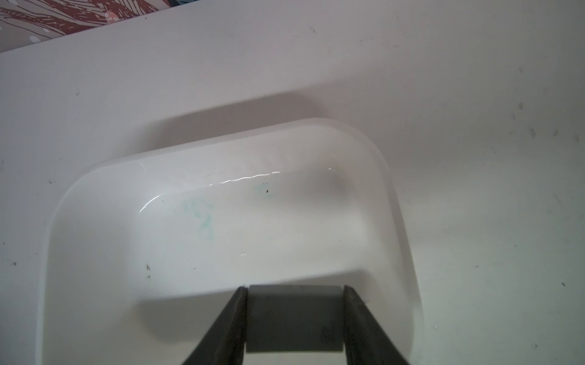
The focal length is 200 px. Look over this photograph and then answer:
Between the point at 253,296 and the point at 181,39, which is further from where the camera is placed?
the point at 181,39

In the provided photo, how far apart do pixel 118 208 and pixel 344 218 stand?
205 millimetres

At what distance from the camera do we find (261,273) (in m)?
0.19

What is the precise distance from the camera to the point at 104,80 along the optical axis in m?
0.25

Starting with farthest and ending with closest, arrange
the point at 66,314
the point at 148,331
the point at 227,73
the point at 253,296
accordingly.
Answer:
the point at 227,73 > the point at 148,331 > the point at 66,314 > the point at 253,296

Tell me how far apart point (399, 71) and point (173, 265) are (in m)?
0.29

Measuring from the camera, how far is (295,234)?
191mm

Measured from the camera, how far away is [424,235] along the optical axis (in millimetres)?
181

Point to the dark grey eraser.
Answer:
(294,319)

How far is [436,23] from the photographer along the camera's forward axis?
21.4cm

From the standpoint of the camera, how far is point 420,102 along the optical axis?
0.20 m

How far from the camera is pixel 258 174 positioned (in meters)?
0.20

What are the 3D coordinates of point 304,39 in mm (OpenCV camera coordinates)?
(13, -147, 228)

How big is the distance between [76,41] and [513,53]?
1.653 ft

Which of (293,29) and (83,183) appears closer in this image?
(83,183)

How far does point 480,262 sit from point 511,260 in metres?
0.02

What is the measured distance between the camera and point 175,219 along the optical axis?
204mm

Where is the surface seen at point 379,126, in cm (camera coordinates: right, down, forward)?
(8.5, -4.9, 20.2)
